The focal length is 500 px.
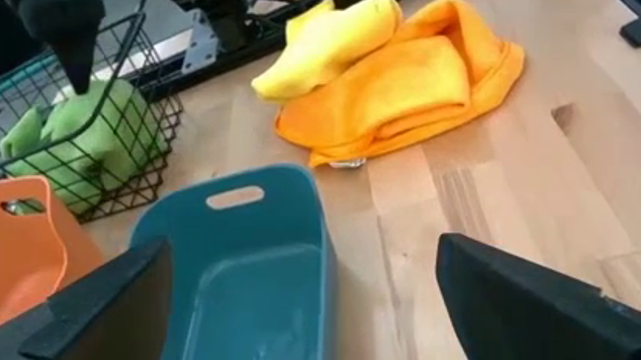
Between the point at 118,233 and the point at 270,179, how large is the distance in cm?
23.7

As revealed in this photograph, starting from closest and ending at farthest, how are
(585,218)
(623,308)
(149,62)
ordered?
1. (623,308)
2. (585,218)
3. (149,62)

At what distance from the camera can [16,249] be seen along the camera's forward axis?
1.537 ft

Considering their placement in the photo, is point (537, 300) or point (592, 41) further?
point (592, 41)

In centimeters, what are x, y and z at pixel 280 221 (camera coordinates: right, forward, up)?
(-3.2, 38.5, -3.1)

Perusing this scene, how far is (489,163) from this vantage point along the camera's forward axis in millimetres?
397

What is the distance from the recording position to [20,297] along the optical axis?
485 mm

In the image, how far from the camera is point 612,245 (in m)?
0.320

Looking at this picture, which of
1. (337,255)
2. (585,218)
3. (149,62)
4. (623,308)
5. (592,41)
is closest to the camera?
(623,308)

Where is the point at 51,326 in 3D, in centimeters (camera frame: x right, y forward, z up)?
(-3.6, 6.4, -2.0)

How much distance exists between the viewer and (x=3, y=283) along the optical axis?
18.96 inches

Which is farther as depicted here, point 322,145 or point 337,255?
point 322,145

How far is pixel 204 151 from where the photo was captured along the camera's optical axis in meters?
0.554

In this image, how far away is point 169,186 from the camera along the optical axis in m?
0.529

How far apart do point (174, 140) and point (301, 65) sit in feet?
0.756

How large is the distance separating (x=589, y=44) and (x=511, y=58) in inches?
2.56

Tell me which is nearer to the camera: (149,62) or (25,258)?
(25,258)

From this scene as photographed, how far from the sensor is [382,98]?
43.5 cm

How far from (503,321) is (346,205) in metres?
0.333

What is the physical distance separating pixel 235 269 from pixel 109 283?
1.111 ft

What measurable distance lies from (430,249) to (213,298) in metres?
0.173

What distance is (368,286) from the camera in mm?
359

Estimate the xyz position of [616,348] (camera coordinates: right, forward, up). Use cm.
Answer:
(3.5, 6.5, -2.0)
